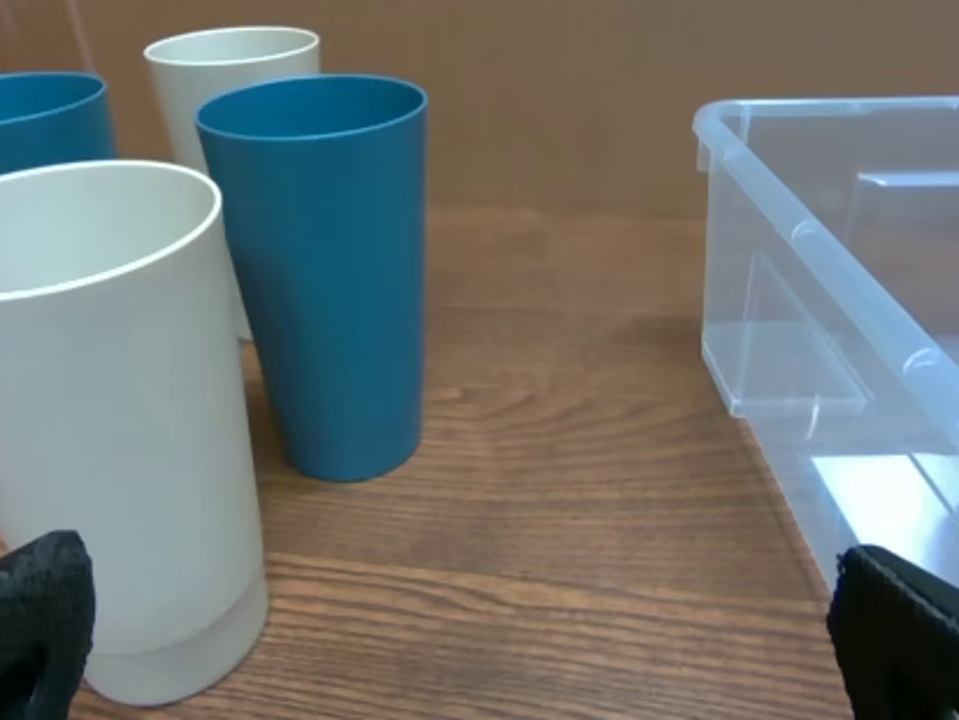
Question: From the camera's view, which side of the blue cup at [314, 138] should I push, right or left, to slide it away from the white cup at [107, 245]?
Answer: left

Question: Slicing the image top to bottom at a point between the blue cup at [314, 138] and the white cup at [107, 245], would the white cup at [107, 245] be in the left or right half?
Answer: left

